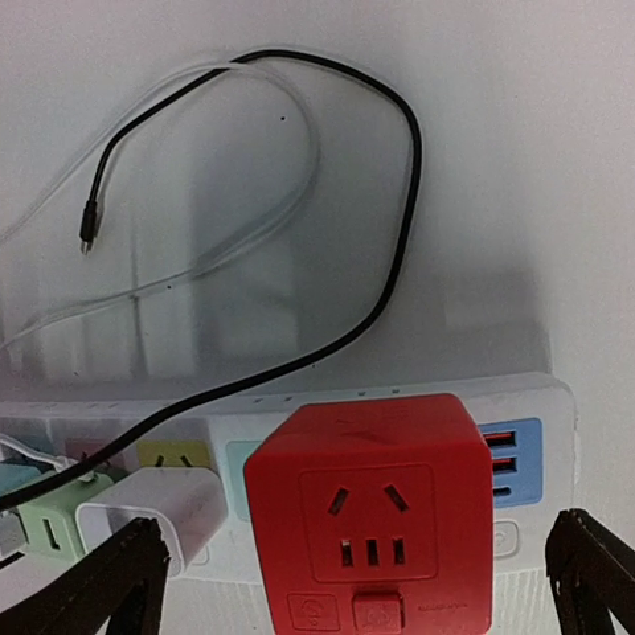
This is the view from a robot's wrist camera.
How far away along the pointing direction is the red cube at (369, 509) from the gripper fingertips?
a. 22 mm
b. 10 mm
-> b
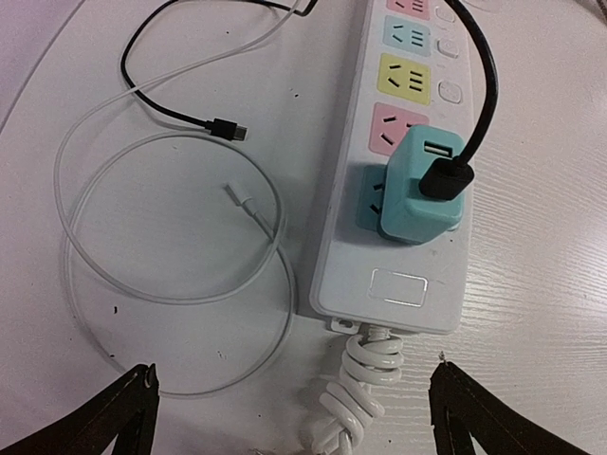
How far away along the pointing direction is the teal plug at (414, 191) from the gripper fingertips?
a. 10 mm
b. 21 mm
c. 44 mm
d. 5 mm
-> c
